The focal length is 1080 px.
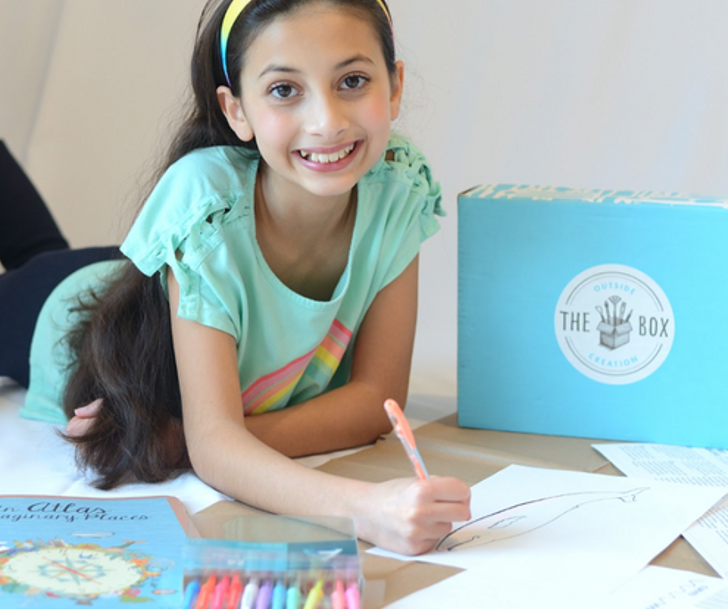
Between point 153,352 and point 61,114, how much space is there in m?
1.28

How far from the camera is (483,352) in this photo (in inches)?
54.9

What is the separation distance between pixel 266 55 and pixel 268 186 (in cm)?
18

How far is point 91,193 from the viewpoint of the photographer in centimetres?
238

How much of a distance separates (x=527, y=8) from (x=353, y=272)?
3.34 feet

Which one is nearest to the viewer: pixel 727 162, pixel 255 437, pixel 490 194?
pixel 255 437

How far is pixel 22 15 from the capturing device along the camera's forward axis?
2.39m

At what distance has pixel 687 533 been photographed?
1000mm

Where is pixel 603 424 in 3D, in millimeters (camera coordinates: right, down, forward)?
(299, 150, 1338)

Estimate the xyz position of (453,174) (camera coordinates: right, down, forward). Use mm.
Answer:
(180, -261, 2164)

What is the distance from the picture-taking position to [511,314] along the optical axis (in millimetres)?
1366

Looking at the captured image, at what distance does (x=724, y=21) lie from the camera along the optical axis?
6.59ft

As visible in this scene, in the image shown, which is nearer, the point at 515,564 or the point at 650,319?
the point at 515,564

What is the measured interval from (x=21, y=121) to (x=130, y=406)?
1.38 m

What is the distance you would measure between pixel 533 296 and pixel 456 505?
473 millimetres

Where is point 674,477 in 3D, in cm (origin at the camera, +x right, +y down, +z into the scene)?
(34, 19, 117)

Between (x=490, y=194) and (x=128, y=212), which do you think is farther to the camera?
(x=128, y=212)

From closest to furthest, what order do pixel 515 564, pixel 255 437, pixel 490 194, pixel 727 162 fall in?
pixel 515 564 → pixel 255 437 → pixel 490 194 → pixel 727 162

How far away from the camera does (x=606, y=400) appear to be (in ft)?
4.37

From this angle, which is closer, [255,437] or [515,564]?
[515,564]

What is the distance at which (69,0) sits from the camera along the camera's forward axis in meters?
2.33

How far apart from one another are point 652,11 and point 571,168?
33cm

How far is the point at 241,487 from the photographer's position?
1082 mm
